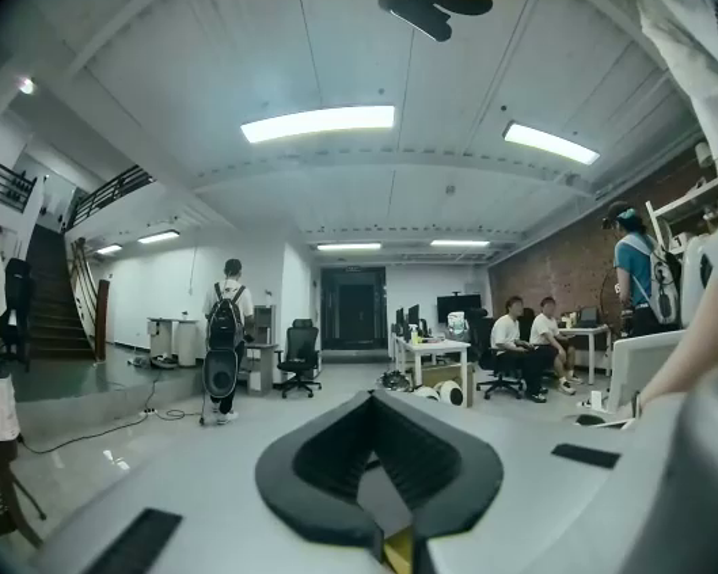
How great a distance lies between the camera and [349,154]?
2015 millimetres

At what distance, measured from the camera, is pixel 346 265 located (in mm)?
4947

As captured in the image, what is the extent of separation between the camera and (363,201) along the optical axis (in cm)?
301.5

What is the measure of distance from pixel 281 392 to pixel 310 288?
235.8cm

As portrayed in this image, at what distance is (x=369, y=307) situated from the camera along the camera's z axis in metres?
4.93

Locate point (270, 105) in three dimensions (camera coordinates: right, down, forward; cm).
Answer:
(-78.4, -159.0, 135.9)

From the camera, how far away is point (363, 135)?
177.9cm

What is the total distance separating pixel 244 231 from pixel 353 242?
200.7 cm

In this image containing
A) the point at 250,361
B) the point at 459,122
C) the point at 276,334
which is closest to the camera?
the point at 459,122

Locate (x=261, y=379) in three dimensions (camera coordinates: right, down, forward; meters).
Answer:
(-1.302, 1.227, 2.451)

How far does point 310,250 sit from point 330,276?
2.933 ft

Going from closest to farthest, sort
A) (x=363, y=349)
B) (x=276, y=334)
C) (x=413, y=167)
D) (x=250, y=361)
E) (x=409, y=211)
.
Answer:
(x=413, y=167)
(x=250, y=361)
(x=276, y=334)
(x=409, y=211)
(x=363, y=349)

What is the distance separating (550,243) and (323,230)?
448.4 centimetres

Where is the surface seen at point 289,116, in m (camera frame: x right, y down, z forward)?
(-0.503, -1.222, 1.171)

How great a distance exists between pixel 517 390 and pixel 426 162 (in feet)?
9.79

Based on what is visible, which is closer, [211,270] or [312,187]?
[312,187]

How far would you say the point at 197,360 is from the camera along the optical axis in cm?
271.5

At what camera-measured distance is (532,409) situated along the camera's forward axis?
5.177 feet

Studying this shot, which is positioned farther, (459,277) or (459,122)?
(459,277)

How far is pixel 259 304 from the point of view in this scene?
3.00m

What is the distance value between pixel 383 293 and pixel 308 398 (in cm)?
307.8

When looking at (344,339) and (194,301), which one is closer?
(194,301)

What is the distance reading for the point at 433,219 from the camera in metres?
3.52
